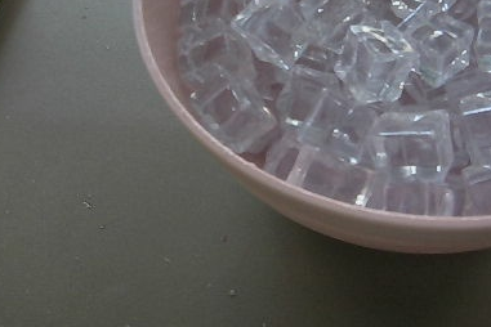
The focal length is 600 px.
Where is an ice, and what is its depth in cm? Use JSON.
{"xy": [269, 19], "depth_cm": 23.3}
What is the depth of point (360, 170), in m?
0.198
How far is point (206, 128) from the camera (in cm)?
20.8
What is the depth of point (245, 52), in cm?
23.2
